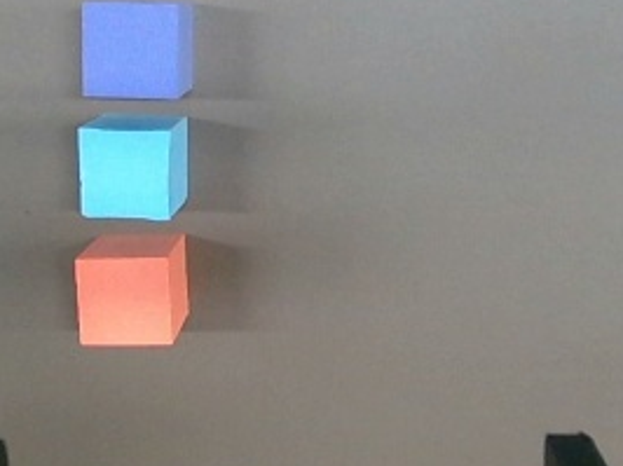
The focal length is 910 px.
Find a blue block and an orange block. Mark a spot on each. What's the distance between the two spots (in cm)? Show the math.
Blue block: at (137, 43), depth ≈ 56.5 cm
Orange block: at (132, 272), depth ≈ 59.3 cm
Gap in the image plane ≈ 14.8 cm
Depth gap = 59.3 - 56.5 = 2.8 cm
Total distance = √(gap in the image plane² + depth gap²) = √(14.8² + 2.8²) = 15.1 cm
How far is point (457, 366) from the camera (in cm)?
66.2
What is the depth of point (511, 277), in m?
0.650
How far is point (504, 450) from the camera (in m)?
0.672
